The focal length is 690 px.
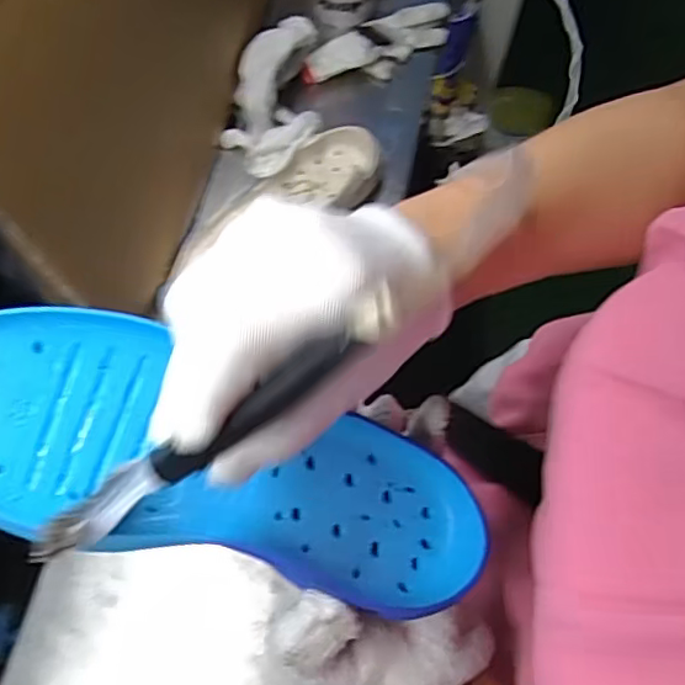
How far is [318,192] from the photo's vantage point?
712 mm

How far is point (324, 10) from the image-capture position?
818 millimetres

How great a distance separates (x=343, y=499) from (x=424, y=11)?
0.691 meters

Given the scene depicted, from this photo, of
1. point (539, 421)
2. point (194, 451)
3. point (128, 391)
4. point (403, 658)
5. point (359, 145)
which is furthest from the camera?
point (359, 145)

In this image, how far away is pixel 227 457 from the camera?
0.235 m

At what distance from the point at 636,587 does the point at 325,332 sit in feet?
0.493

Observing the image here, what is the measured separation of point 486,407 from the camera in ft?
1.528

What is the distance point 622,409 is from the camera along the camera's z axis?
287 millimetres

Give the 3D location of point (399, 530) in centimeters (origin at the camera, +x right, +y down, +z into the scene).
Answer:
(2.5, 8.5, 32.9)

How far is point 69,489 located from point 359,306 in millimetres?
152

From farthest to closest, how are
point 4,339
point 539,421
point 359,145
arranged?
point 359,145
point 539,421
point 4,339

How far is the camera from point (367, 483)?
329mm

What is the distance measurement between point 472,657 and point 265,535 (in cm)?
12.4

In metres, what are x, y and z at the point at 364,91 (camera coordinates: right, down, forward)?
(0.025, -0.300, 0.808)

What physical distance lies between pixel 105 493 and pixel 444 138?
687mm

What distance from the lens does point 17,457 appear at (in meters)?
0.266

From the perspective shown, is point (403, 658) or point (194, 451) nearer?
point (194, 451)

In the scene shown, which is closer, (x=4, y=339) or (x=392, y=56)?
(x=4, y=339)

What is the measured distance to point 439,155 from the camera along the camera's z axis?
846 millimetres

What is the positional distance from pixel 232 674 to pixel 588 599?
383mm

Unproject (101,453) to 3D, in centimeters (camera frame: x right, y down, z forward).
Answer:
(-10.1, 4.6, 28.4)

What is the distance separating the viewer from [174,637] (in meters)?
0.574

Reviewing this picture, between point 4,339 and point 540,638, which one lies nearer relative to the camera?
point 4,339
